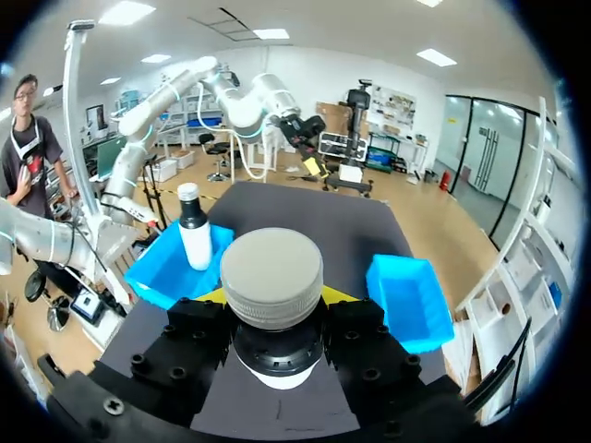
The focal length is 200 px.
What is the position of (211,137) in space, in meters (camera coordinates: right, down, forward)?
(-1.082, -1.149, 2.571)

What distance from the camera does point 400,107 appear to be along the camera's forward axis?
11.403ft

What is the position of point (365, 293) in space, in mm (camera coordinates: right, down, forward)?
(185, 180, 398)

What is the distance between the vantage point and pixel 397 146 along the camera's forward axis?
3681mm

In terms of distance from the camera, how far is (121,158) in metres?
0.502

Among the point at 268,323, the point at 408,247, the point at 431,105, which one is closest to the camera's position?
the point at 268,323

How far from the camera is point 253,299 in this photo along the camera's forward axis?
0.066m

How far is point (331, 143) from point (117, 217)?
3.579 m

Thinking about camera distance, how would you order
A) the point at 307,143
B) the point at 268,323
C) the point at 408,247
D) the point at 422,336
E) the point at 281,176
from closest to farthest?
the point at 268,323 < the point at 422,336 < the point at 307,143 < the point at 408,247 < the point at 281,176

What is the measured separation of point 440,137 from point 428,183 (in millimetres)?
1514

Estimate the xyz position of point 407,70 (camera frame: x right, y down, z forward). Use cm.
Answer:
(290.9, -344.4, 293.6)

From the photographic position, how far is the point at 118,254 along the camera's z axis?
1.509 feet

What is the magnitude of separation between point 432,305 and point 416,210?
2616 millimetres

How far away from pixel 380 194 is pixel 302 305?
3029 millimetres

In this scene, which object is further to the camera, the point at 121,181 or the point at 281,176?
the point at 281,176

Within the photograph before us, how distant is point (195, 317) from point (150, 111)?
750 mm

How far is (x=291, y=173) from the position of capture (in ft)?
9.806

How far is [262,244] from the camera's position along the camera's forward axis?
0.086 m

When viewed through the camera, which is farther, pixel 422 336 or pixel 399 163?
pixel 399 163

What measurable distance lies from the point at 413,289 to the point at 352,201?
0.450m

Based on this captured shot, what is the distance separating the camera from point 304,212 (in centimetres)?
66.5

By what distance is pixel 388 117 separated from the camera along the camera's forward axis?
12.057 feet

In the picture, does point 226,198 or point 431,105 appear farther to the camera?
point 431,105
